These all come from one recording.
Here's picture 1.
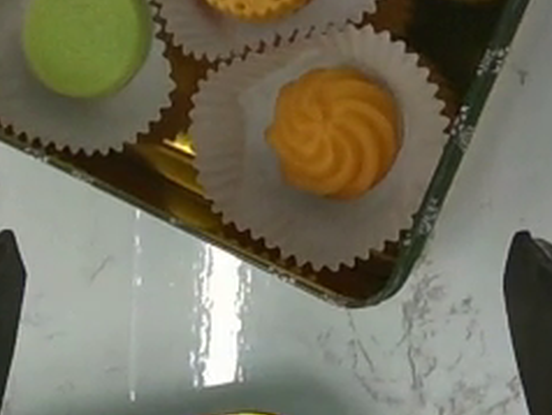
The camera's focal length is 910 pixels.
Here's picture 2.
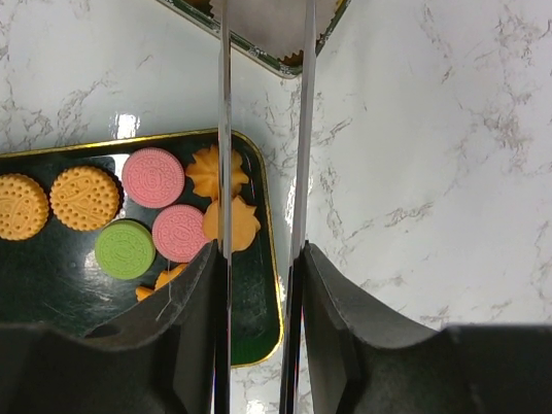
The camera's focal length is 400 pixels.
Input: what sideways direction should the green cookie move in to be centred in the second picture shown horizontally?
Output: Right.
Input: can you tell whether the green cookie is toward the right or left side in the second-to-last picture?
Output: Left.
